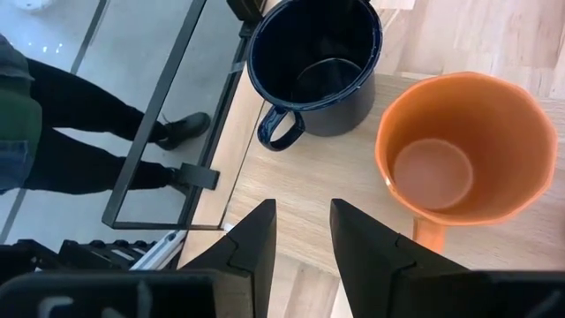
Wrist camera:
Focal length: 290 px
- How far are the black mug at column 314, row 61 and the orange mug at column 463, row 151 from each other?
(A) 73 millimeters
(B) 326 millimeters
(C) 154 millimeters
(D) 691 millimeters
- C
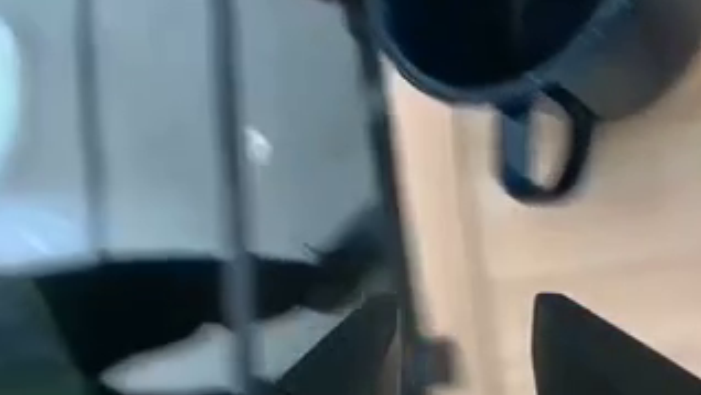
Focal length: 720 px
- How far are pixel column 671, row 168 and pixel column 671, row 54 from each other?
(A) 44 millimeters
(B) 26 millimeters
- A
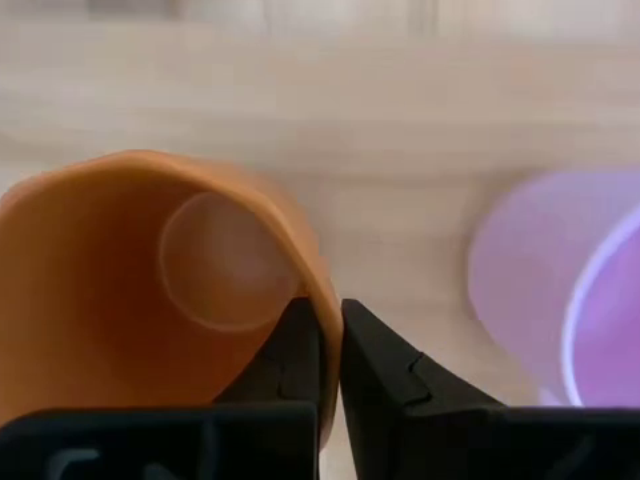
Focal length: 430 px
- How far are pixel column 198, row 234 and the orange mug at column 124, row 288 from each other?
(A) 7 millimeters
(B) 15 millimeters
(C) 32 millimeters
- C
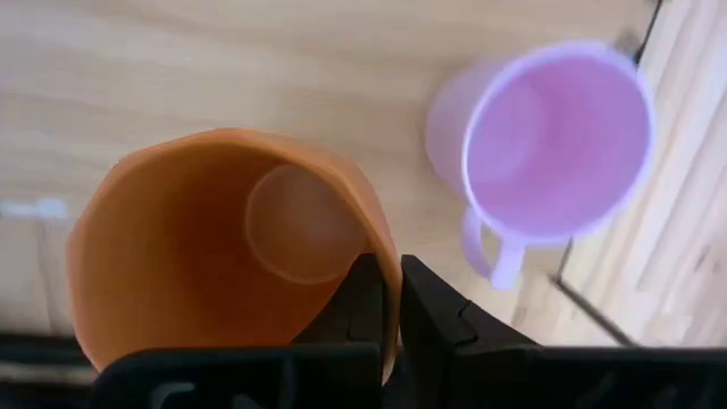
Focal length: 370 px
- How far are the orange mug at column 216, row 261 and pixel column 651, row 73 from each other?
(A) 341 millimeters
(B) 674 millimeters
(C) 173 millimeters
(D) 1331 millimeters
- A
